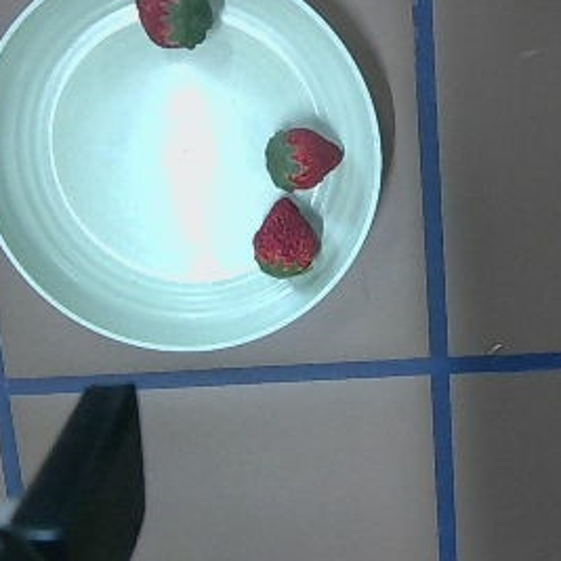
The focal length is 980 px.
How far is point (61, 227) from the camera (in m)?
0.49
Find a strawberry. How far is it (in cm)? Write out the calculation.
Position in the image: (284, 240)
Endpoints: (266, 219), (303, 272)
Span in the image = √((303 - 266)² + (272 - 219)²) = 65 px
Actual span ≈ 3.2 cm
Depth = focal length × actual span / span in the image = 980 × 3.2 / 65 = 48.2 cm
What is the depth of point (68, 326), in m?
0.52
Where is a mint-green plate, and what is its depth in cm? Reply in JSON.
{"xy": [125, 185], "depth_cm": 49.4}
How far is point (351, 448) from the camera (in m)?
0.53
